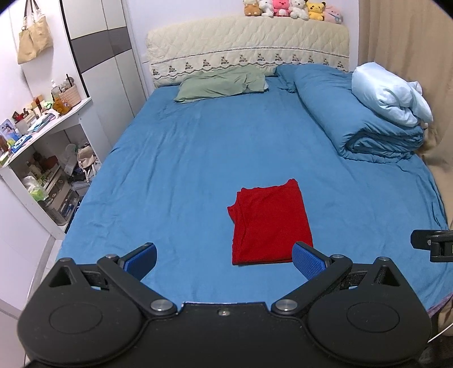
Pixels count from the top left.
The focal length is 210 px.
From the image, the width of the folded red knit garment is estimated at 9.1 inches.
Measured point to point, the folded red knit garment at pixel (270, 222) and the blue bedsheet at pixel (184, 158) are 18.7 inches apart.
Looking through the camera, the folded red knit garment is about 23.9 inches away.
